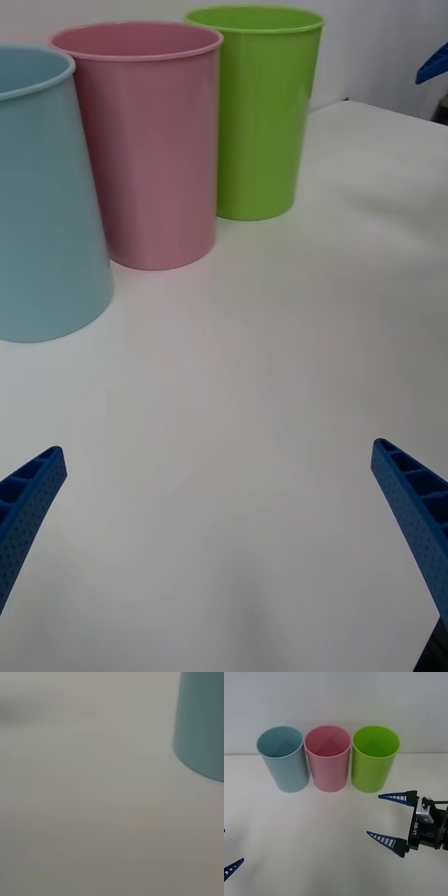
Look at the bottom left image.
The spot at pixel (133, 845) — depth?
411 millimetres, roughly.
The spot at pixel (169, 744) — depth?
553 millimetres, roughly.
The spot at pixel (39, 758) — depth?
519 millimetres, roughly.
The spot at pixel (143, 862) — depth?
395 millimetres, roughly.
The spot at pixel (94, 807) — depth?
452 millimetres, roughly.
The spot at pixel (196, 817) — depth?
444 millimetres, roughly.
